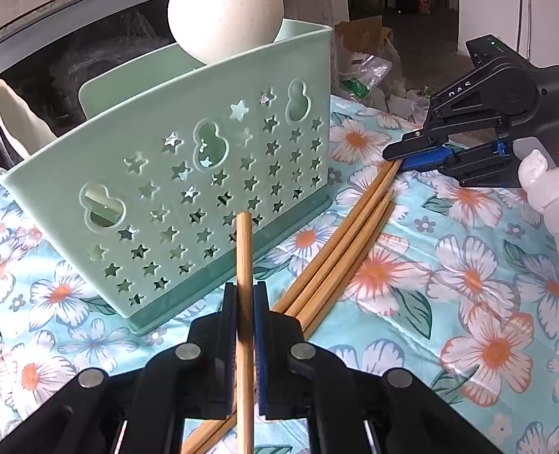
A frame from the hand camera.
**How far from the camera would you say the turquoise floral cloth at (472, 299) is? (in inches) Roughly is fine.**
Roughly 7 inches.

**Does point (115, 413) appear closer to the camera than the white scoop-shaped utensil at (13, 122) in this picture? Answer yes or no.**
Yes.

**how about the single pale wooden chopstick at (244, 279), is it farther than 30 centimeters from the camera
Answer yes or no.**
No.

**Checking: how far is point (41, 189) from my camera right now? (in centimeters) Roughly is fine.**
It's roughly 10 centimeters from the lens.

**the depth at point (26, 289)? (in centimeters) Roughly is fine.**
About 19 centimeters.

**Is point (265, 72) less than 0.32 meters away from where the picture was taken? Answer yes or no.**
Yes.

